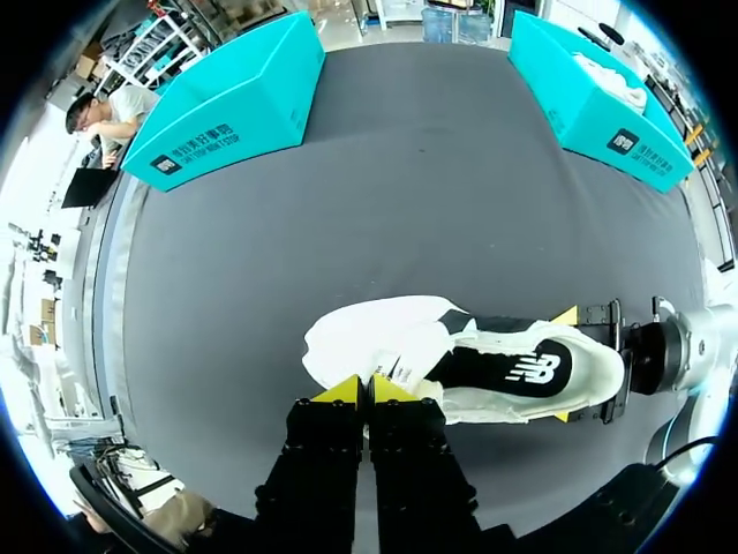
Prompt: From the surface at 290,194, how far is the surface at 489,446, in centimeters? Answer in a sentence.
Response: The actual distance between the surface at 290,194 and the surface at 489,446 is close to 40 cm.

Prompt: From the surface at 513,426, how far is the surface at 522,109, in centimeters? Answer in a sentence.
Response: The actual distance between the surface at 513,426 and the surface at 522,109 is close to 46 cm.

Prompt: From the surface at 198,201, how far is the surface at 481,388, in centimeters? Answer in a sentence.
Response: The actual distance between the surface at 198,201 and the surface at 481,388 is close to 49 cm.

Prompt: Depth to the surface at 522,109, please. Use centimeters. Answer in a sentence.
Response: The surface at 522,109 has a depth from the camera of 26 cm.

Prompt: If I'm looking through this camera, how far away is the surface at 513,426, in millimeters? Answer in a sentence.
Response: The surface at 513,426 lies at roughly 208 mm from the camera.

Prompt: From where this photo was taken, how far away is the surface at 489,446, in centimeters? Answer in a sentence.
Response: The z-distance from the camera to the surface at 489,446 is 21 cm.

